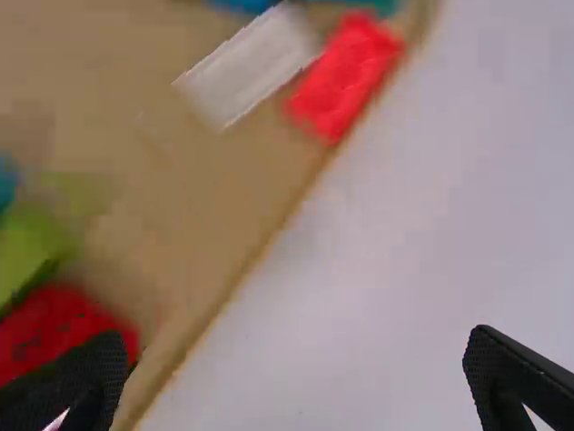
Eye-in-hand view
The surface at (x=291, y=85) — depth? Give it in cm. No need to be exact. 19 cm
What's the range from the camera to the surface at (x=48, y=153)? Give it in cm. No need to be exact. 18 cm
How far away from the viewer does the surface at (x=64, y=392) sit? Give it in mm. 71 mm
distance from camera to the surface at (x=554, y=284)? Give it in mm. 223 mm
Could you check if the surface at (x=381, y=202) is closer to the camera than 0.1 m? No
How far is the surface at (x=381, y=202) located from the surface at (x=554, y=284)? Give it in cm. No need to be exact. 13 cm
